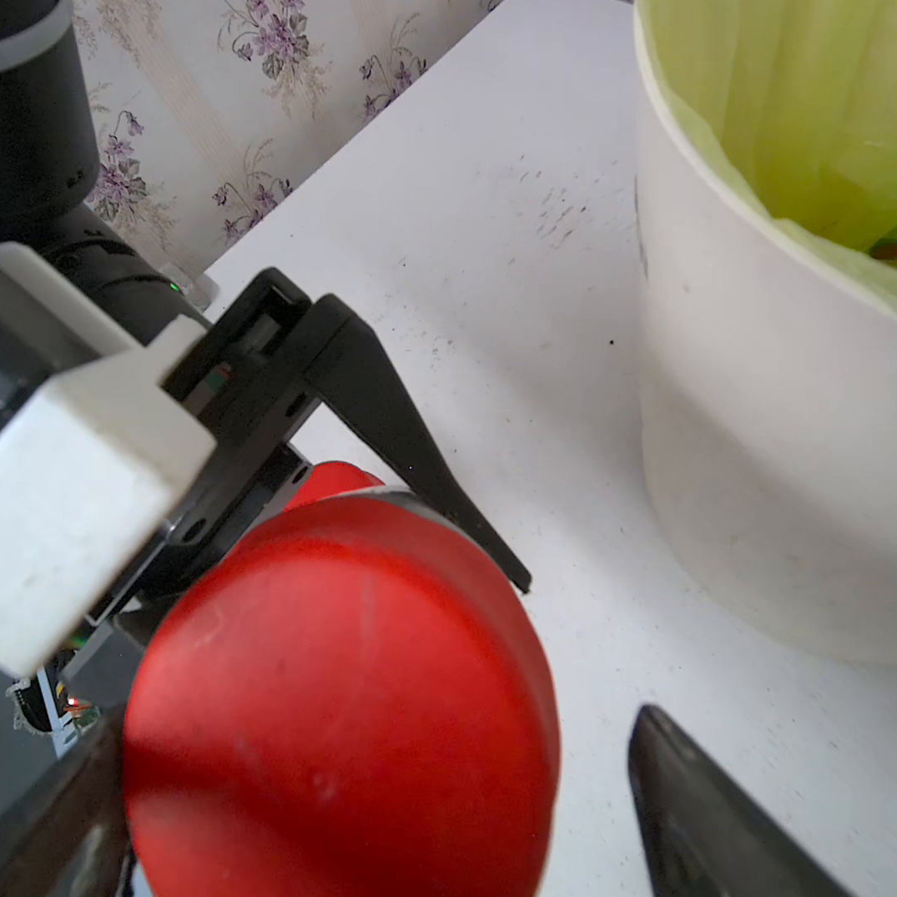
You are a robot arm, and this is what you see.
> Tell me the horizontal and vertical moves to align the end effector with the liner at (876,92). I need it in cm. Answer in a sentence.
Translate 21.9 cm to the right and 9.7 cm up.
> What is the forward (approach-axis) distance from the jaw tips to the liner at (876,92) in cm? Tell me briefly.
Looks like 22.5 cm.
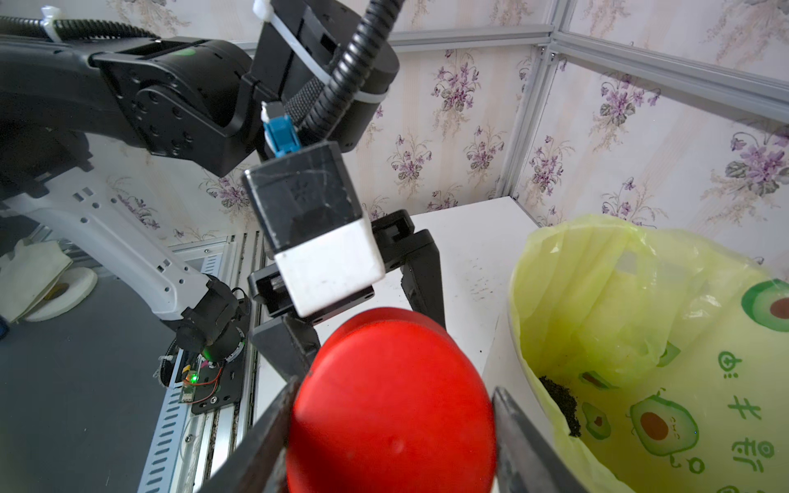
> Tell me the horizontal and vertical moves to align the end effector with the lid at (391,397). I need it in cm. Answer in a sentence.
Translate 0.2 cm to the left and 1.4 cm up.
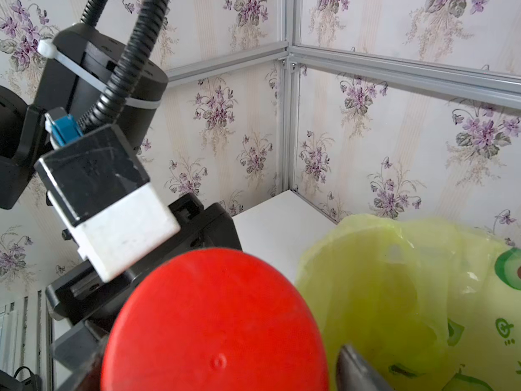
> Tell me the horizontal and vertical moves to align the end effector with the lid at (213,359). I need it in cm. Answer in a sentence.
Translate 0.3 cm to the left and 1.9 cm up.
